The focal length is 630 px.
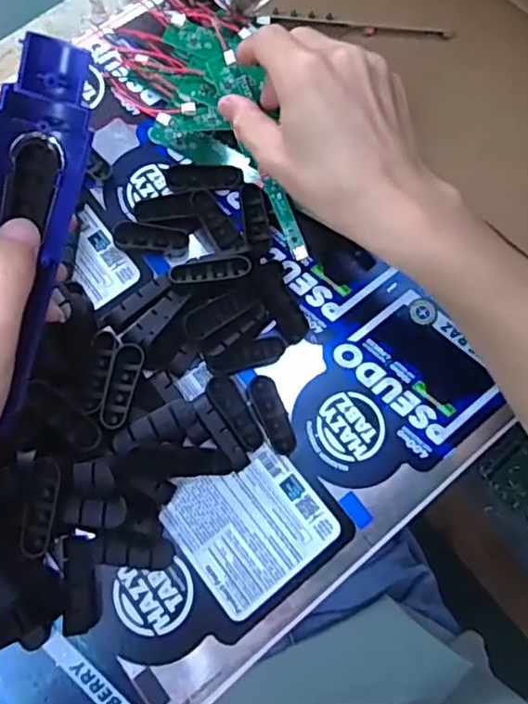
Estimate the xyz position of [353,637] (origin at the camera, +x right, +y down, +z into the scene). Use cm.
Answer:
(6.6, 21.5, 49.8)

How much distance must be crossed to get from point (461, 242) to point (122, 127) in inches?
9.30

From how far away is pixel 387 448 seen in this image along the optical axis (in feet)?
1.264

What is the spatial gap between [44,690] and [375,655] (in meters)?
0.256

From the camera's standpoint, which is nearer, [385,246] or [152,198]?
[385,246]

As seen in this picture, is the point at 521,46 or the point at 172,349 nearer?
the point at 172,349

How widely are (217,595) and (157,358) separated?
13.4cm

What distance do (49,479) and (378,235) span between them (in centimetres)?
20.9

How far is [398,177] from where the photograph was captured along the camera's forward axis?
0.316 meters

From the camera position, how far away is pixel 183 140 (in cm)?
40.5

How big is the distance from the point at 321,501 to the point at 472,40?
1.194ft

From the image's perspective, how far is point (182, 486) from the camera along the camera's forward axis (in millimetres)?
365

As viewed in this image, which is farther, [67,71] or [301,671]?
[301,671]

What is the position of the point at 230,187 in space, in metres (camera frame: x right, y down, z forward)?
(-0.022, -0.108, 0.404)

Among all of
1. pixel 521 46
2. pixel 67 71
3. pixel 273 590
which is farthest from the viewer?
pixel 521 46

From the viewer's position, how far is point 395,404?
392mm

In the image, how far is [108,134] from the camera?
40.5 centimetres

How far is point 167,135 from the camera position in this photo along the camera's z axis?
40.5 centimetres

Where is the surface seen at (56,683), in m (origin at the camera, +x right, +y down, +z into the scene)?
(-0.111, 0.175, 0.337)

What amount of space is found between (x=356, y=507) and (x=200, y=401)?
10.9 cm

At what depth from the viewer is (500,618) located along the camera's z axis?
0.917m

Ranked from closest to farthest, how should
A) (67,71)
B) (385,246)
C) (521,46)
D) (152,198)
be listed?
1. (67,71)
2. (385,246)
3. (152,198)
4. (521,46)

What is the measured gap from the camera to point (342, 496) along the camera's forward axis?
1.225 ft
